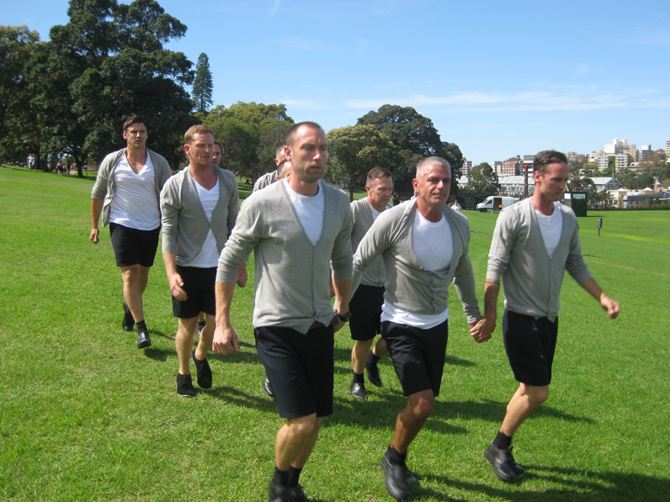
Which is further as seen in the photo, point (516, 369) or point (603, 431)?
point (603, 431)

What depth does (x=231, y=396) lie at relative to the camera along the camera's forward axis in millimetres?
5052

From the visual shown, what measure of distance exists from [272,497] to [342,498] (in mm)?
548

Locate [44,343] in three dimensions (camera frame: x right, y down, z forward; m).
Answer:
(-3.14, 1.00, 5.74)

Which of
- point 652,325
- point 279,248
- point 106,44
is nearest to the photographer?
point 279,248

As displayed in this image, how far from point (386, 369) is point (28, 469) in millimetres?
3874

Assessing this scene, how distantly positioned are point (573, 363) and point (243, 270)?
5.11 metres

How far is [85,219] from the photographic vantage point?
17076 millimetres

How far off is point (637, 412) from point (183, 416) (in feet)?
15.3

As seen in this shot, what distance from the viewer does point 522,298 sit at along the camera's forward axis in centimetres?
401

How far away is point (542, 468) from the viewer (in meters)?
4.18

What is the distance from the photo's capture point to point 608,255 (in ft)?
84.7

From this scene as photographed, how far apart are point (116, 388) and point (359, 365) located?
2325 mm

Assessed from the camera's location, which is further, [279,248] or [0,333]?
[0,333]

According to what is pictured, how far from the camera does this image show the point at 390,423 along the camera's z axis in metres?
4.76

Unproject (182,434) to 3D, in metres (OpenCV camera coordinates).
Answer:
(-1.21, 1.45, 4.18)

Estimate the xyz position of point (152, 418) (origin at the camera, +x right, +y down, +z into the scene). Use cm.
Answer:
(-151, 139, 439)

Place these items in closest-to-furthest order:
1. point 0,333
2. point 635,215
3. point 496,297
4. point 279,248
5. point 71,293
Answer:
point 279,248 < point 496,297 < point 0,333 < point 71,293 < point 635,215

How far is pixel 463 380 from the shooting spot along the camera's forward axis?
240 inches

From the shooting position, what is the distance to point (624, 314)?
1152 centimetres

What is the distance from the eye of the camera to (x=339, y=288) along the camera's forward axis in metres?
3.66

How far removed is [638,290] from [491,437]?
13.1 m

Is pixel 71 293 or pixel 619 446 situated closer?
pixel 619 446
